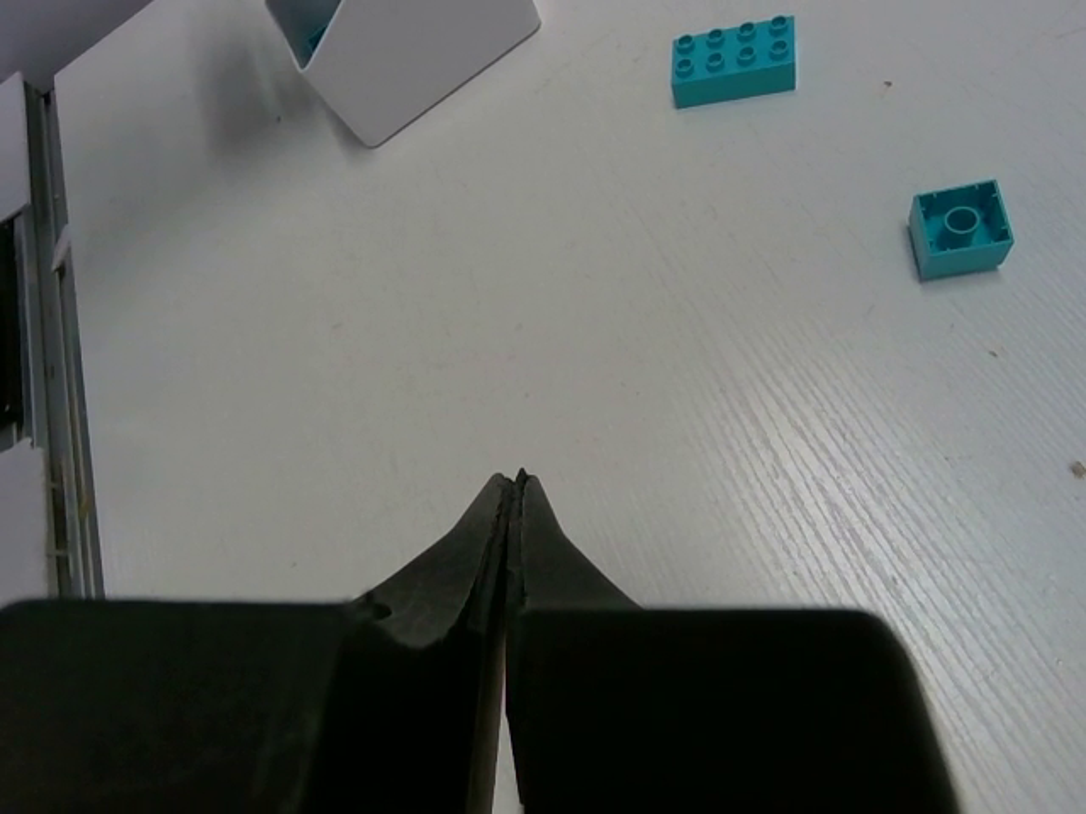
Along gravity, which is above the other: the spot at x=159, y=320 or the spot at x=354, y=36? the spot at x=354, y=36
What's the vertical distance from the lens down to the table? 30.5 centimeters
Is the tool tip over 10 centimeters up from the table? yes
